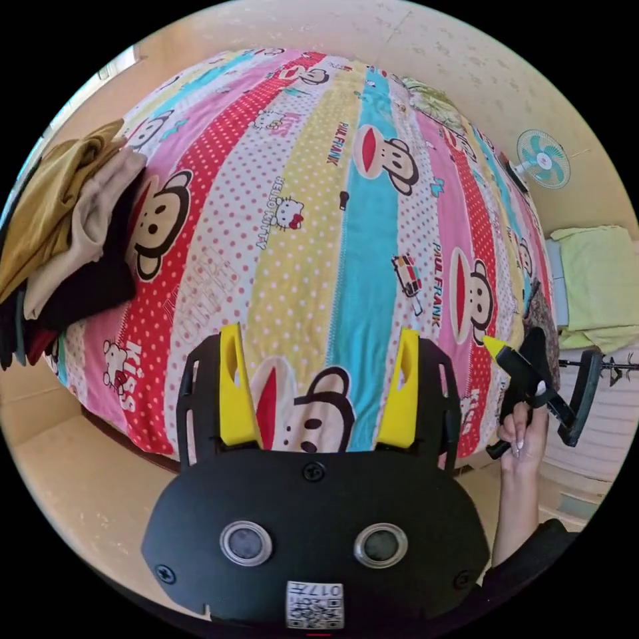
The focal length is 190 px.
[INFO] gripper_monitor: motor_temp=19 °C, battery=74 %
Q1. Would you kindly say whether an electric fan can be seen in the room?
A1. Yes, it can.

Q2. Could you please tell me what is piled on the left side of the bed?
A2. A pile of clothes.

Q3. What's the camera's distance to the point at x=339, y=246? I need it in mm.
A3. 234 mm

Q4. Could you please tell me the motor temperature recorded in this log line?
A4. 19 °C

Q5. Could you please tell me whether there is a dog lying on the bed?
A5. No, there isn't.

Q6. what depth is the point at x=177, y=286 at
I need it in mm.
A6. 187 mm

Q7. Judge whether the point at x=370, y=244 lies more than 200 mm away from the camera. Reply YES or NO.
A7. YES

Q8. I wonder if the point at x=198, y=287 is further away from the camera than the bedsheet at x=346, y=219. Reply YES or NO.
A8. NO

